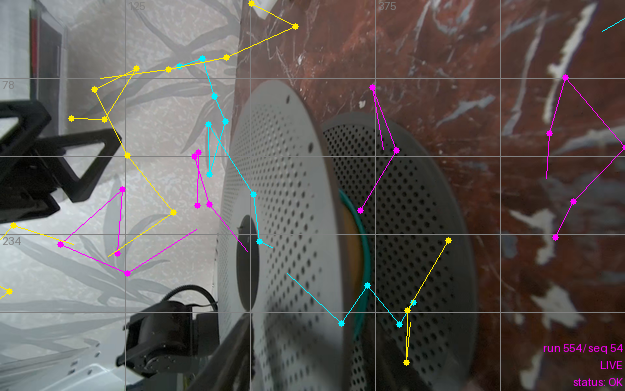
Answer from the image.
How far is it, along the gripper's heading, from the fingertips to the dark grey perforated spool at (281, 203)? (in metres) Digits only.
0.018
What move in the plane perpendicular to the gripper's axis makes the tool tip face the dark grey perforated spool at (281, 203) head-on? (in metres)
0.008 left; 0.045 up
